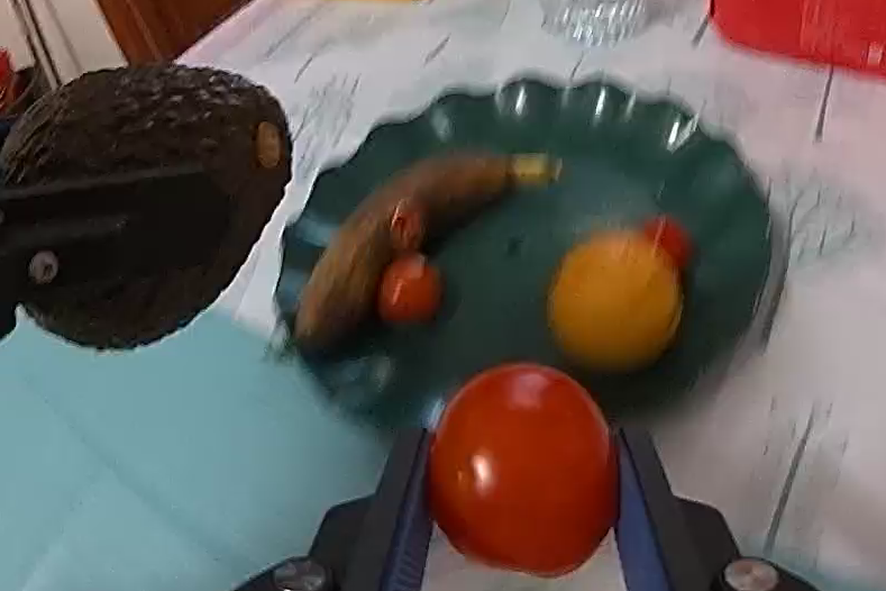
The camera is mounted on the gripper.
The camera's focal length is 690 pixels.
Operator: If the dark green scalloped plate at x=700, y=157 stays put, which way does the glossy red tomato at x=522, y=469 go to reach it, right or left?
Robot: right
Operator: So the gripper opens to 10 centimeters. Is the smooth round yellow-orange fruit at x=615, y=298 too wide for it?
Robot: no
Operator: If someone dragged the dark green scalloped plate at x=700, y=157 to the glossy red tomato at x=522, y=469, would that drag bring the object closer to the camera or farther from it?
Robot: closer
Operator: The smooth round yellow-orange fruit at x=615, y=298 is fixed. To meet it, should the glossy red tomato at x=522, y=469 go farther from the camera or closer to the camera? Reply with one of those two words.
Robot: farther
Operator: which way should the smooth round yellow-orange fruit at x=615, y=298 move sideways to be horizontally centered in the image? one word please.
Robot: left
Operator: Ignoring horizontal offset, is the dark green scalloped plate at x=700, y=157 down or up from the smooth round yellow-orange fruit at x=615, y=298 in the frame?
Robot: up
